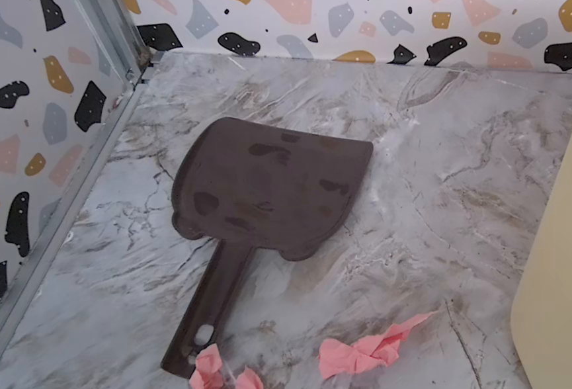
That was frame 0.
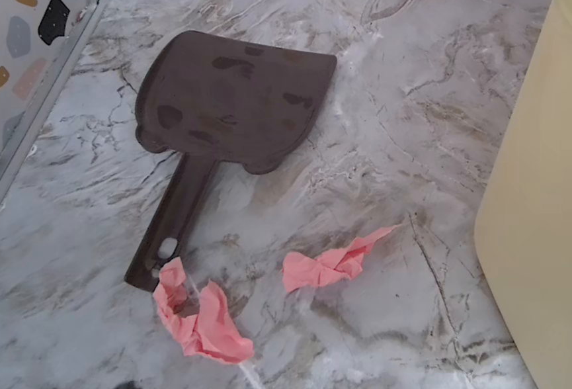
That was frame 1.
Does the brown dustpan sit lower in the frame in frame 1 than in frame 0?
no
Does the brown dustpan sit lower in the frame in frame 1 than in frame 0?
no
